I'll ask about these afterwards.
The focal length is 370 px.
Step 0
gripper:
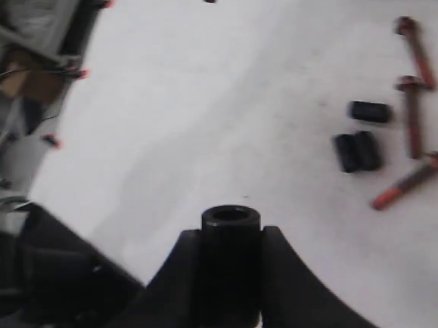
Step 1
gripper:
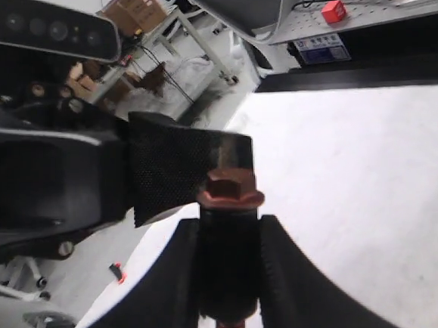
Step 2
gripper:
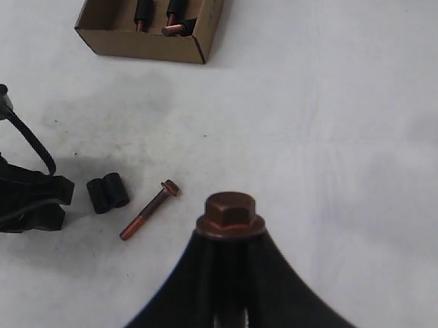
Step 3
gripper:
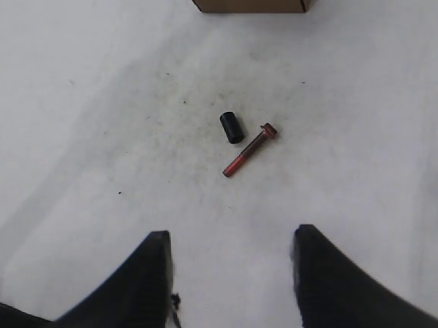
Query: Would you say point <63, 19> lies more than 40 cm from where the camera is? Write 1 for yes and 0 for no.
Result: 1
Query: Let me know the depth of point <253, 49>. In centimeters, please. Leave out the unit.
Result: 44.7
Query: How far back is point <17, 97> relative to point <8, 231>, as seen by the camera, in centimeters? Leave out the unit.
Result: 8.2
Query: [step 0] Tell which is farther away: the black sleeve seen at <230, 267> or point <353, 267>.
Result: point <353, 267>
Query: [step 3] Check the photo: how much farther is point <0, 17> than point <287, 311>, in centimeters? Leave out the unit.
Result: 35.3
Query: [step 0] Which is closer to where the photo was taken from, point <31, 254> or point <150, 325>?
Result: point <150, 325>
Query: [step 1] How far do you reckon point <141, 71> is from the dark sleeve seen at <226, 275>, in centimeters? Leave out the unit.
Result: 333.4
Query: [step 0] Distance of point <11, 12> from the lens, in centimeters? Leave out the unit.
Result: 239.8
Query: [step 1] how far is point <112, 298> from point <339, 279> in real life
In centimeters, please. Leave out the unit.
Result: 43.6
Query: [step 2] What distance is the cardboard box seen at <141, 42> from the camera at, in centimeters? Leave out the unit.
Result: 42.4
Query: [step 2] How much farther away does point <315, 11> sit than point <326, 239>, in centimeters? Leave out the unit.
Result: 8.8
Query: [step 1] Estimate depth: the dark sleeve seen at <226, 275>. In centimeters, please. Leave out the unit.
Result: 10.7
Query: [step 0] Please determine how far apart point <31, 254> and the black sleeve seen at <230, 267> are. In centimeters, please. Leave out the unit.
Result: 48.1
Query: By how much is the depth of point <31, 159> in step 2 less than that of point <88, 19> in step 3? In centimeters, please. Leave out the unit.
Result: 15.8
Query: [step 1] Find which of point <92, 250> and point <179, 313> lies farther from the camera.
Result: point <92, 250>
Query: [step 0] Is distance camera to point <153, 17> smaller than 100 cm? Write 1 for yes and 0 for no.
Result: 1
